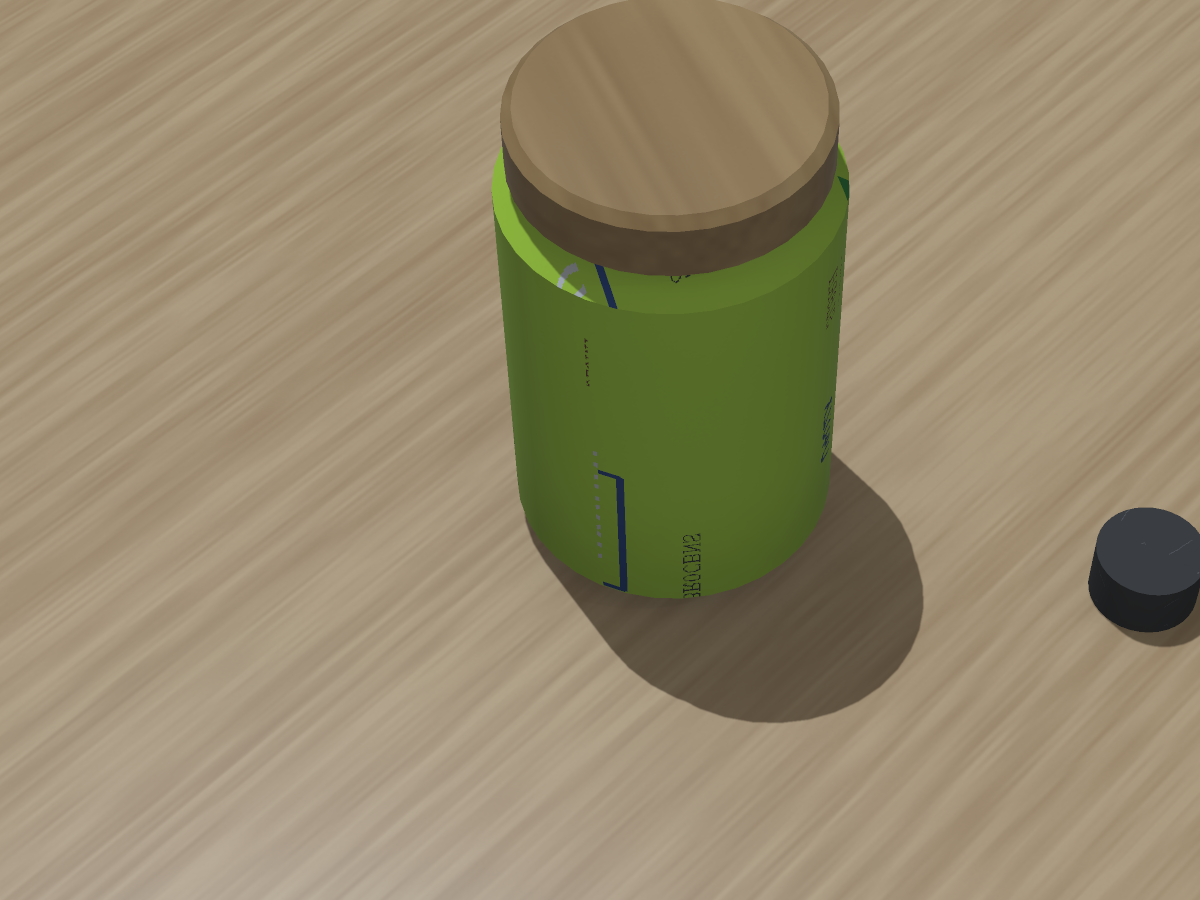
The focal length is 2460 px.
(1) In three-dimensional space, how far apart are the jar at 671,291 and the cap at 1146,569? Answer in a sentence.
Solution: A straight line from the jar at 671,291 to the cap at 1146,569 would be 12.5 cm long.
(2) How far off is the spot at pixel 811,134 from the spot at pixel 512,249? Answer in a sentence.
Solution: The distance of the spot at pixel 512,249 from the spot at pixel 811,134 is about 5.8 cm.
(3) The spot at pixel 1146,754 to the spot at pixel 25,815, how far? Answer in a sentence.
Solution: Taking depth into account, the spot at pixel 1146,754 and the spot at pixel 25,815 are 21.9 cm apart.
